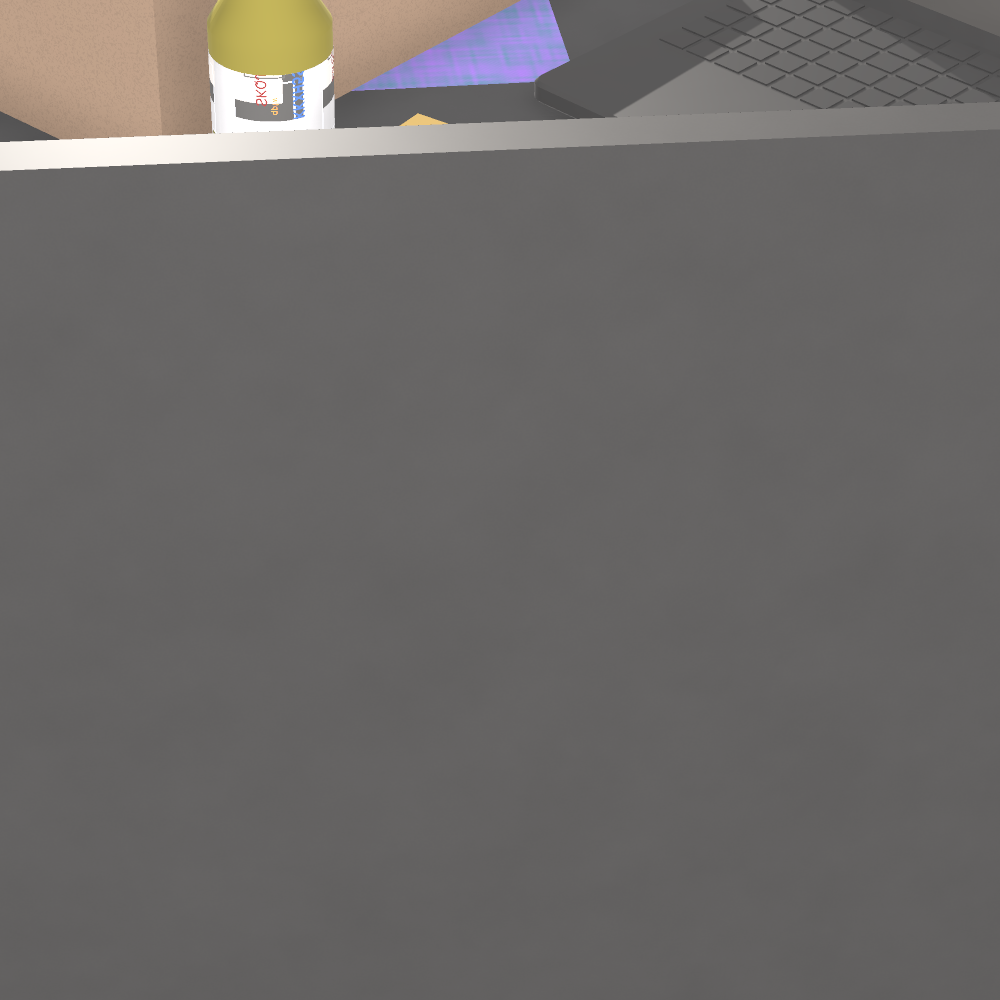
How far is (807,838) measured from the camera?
1122 mm

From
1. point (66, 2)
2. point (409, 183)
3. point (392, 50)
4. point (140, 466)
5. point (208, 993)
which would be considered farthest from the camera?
point (392, 50)

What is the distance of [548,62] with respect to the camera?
1.38m

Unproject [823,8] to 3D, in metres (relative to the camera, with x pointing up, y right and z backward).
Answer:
(0.269, 0.177, -1.409)

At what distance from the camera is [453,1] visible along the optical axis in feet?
4.56

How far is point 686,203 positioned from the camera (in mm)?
919

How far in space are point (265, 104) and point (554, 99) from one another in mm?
193

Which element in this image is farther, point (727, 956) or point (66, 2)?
point (66, 2)

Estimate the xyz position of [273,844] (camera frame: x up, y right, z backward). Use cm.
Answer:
(-14.5, -9.6, -108.6)

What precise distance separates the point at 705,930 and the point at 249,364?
14.56 inches

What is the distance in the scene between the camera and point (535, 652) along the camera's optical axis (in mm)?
1039

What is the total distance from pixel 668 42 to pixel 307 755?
1.642 feet

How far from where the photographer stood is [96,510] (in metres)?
0.97

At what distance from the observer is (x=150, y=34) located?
47.91 inches

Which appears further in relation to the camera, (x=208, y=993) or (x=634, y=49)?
(x=634, y=49)

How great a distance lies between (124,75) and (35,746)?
36.8cm

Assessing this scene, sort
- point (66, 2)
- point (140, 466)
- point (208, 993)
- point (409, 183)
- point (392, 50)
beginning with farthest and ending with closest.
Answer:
point (392, 50) → point (66, 2) → point (208, 993) → point (140, 466) → point (409, 183)

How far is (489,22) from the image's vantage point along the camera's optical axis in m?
1.42

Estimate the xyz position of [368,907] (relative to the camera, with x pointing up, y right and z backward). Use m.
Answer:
(-0.177, -0.057, -1.115)

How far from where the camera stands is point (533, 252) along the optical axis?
0.92m

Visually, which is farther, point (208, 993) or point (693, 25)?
point (693, 25)

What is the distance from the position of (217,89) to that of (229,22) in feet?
0.12

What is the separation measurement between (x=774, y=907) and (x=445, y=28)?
0.52 meters
